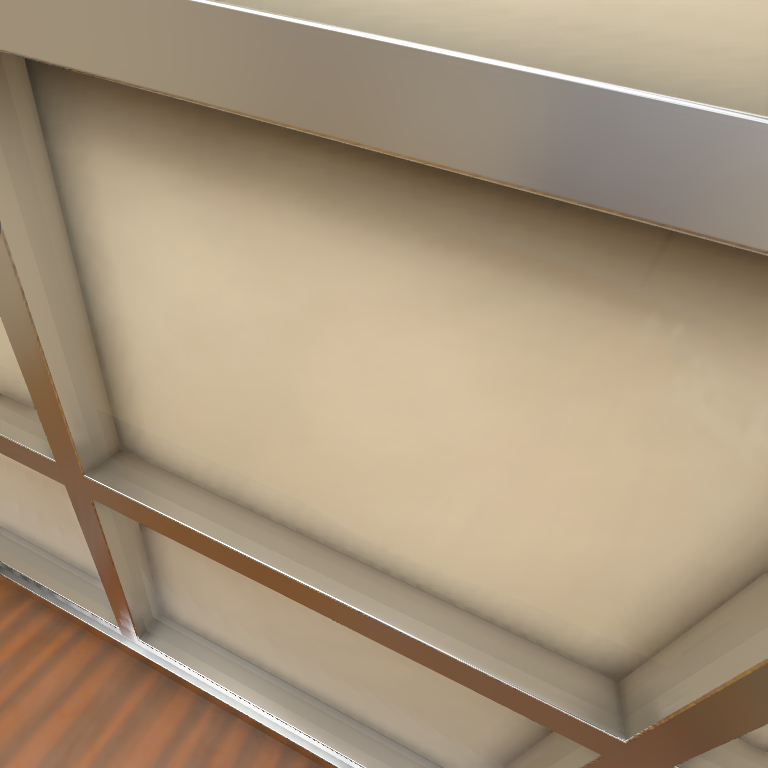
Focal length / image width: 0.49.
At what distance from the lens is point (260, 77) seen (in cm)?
16.5

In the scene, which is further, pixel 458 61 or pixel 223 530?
pixel 223 530

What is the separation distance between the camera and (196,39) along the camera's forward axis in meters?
0.166

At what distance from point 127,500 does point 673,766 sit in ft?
1.628

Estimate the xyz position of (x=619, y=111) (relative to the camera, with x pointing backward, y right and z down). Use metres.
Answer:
(-0.133, 0.077, -0.089)

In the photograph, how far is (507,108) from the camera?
0.142 metres

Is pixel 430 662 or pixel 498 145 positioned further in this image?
pixel 430 662

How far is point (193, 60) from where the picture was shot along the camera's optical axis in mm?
171

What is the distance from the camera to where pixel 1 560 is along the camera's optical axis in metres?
0.653

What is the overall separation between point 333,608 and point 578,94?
0.382m

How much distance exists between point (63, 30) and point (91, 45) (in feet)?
0.051

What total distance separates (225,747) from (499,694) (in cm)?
46.0

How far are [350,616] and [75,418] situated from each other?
0.301 metres

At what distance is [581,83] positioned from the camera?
13.3cm

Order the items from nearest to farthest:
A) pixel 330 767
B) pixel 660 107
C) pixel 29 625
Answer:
pixel 660 107, pixel 330 767, pixel 29 625

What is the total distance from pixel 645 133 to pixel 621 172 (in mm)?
12

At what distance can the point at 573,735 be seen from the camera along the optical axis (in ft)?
1.064

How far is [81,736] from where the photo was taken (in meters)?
0.543

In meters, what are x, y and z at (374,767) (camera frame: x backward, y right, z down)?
(-0.538, -0.013, 0.506)

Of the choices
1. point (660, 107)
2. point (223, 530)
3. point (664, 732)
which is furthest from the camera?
point (223, 530)

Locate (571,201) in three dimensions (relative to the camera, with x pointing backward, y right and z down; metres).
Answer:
(-0.150, 0.069, -0.067)

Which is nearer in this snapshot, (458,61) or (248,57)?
(458,61)

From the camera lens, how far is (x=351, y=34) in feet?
0.484
